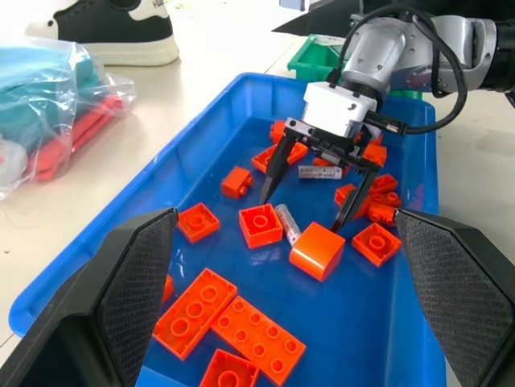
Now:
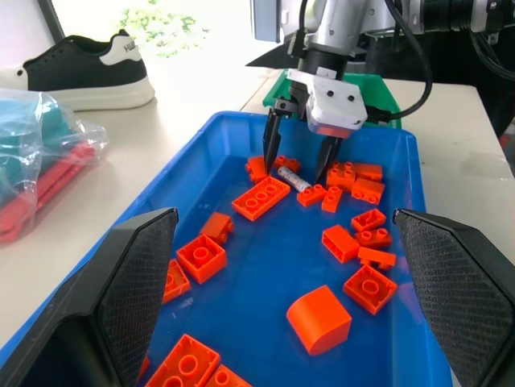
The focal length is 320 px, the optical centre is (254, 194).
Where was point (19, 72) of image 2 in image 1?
[50, 23]
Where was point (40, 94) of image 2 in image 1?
[73, 44]
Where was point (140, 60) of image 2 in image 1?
[167, 18]
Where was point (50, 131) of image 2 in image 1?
[82, 81]
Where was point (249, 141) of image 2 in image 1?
[270, 103]
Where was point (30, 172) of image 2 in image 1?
[67, 117]
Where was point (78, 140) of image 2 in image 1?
[108, 91]
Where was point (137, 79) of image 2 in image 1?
[163, 37]
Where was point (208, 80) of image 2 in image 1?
[232, 42]
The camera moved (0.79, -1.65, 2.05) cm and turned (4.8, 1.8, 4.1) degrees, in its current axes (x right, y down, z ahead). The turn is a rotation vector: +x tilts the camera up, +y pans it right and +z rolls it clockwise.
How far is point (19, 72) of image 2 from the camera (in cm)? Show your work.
In image 1: (50, 23)
Lens distortion: small
Without the rotation = (50, 23) rotated by (-4.8, -1.8, -4.1) degrees = (33, 68)
Parallax in x = 33 - 19 = 14 px
Pixels from centre = 33 - 254 = -221 px
Depth = (focal length * move right - pixels from centre * move ahead) / parallax = (320 * 0.79 - (-221) * 2.05) / 14 = (252.8 - (-453.05)) / 14 = 705.85 / 14 = 50.4 cm
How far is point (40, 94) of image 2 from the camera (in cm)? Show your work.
In image 1: (73, 44)
Lens distortion: small
Without the rotation = (73, 44) rotated by (-4.8, -1.8, -4.1) degrees = (57, 86)
Parallax in x = 57 - 40 = 17 px
Pixels from centre = 57 - 254 = -197 px
Depth = (focal length * move right - pixels from centre * move ahead) / parallax = (320 * 0.79 - (-197) * 2.05) / 17 = (252.8 - (-403.85)) / 17 = 656.65 / 17 = 38.6 cm
